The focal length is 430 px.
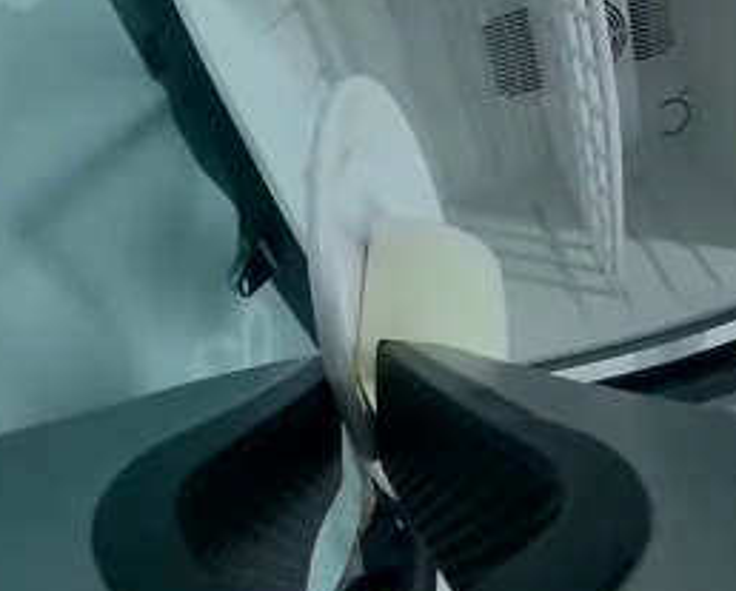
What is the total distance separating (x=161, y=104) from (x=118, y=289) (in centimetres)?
11.1

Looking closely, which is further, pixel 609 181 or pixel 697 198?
pixel 697 198

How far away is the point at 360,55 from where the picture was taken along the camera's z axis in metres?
0.364

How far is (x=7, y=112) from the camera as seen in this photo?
0.133m

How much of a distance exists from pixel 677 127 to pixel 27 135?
57.4cm

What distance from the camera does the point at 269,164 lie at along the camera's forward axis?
0.778 feet

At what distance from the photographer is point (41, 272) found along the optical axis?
154mm

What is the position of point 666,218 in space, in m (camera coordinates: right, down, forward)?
(0.298, -0.058, 0.383)

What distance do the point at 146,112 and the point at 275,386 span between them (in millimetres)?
192

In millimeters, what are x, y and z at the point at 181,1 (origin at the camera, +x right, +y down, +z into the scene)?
(-95, -137, 166)

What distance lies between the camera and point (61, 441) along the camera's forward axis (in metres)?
0.069

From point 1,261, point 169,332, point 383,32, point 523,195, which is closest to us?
point 1,261

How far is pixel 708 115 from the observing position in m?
0.364

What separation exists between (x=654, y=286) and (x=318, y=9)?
39.3cm

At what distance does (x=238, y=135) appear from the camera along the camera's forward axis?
228 mm

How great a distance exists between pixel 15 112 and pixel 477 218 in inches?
17.44

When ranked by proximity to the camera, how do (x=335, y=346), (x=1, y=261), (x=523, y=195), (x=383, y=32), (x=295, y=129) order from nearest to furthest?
(x=335, y=346)
(x=1, y=261)
(x=295, y=129)
(x=383, y=32)
(x=523, y=195)

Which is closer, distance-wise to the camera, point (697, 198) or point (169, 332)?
point (169, 332)

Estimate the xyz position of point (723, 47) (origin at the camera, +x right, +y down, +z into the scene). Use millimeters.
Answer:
(345, -203, 291)

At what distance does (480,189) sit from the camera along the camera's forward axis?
1.561ft

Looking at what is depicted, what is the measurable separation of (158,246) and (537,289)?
323mm

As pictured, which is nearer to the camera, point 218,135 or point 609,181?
point 218,135

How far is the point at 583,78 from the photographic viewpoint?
0.845 feet
